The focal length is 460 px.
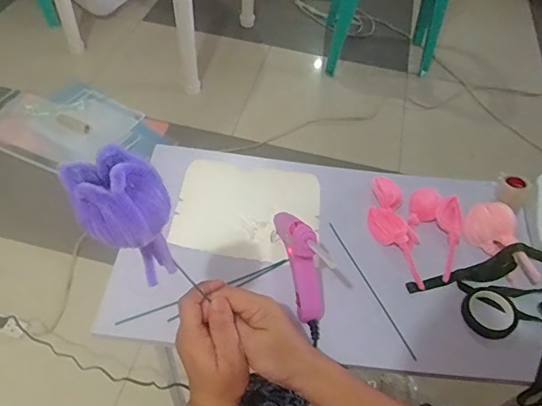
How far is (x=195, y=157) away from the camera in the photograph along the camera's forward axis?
0.637 m

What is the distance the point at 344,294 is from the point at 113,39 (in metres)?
1.669

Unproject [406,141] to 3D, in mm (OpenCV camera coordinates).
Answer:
(480, -218, 1621)

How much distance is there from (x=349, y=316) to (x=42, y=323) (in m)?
0.934

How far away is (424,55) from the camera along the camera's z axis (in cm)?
182.1

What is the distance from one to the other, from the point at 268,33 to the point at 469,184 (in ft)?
5.893

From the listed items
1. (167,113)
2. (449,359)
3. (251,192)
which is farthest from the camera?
(167,113)

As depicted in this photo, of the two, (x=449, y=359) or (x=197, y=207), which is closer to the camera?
(x=449, y=359)

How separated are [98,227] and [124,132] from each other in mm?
1349

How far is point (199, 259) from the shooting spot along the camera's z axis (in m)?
0.530

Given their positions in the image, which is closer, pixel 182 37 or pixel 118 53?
pixel 182 37

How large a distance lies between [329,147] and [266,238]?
1.063 m

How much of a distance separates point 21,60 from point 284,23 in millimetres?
1133

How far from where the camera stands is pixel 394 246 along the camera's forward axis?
557 mm

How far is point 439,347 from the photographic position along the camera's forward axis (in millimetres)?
490

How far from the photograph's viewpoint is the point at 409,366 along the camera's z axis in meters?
0.479

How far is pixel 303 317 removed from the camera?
0.490 meters

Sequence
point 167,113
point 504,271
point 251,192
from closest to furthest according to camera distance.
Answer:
point 504,271 < point 251,192 < point 167,113

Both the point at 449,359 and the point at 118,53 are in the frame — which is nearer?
the point at 449,359

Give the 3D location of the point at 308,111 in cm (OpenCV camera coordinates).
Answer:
(14.3, -34.5, 172.0)

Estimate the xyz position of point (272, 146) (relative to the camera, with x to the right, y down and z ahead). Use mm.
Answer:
(5, -193, 1577)

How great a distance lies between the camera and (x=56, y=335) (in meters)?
1.098

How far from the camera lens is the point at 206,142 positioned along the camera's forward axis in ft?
5.222
